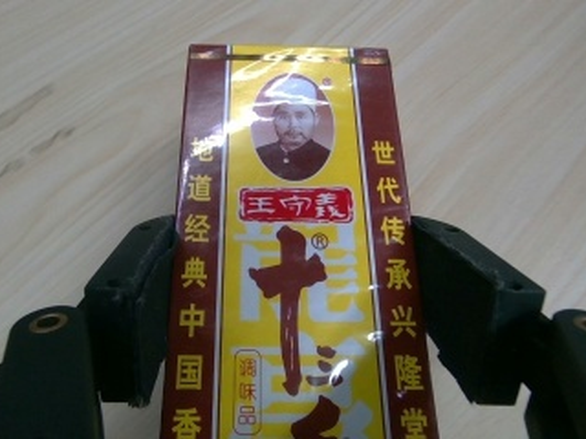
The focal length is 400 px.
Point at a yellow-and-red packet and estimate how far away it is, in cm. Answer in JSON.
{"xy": [297, 359], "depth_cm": 7.7}
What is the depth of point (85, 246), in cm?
14.6
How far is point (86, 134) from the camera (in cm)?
16.6
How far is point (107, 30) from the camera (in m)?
0.19
